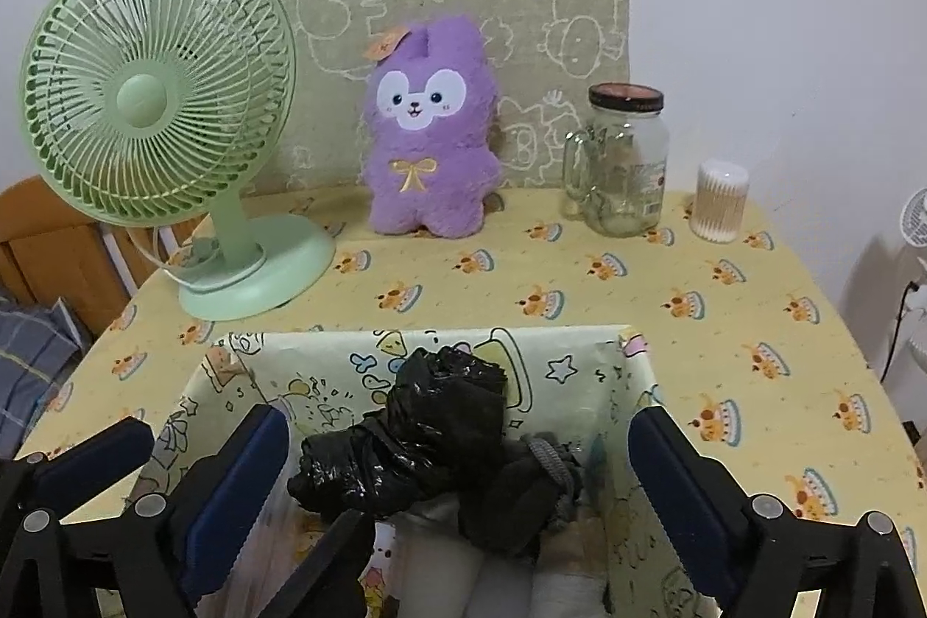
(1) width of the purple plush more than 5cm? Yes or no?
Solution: yes
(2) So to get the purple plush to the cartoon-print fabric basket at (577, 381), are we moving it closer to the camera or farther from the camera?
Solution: closer
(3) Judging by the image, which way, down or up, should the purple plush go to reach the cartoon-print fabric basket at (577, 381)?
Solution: down
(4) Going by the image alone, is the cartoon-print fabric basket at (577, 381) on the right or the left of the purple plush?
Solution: right
